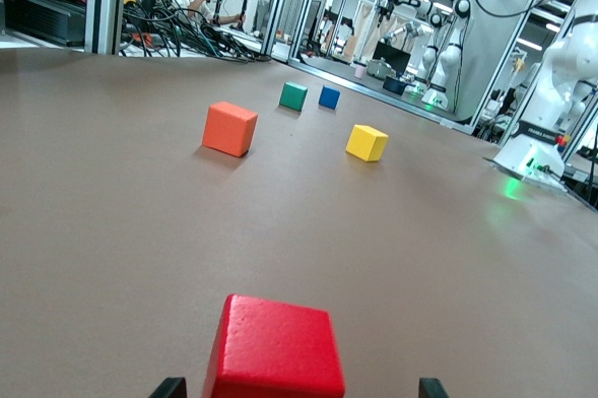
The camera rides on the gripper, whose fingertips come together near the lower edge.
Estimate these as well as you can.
* **the orange cube ahead of fingertips along the approach axis:** 32 centimetres.
* **finger-to-red block near (x=274, y=389) gap:** 2 centimetres.
* **the orange cube side-to-side offset from the gripper axis:** Left: 11 centimetres.
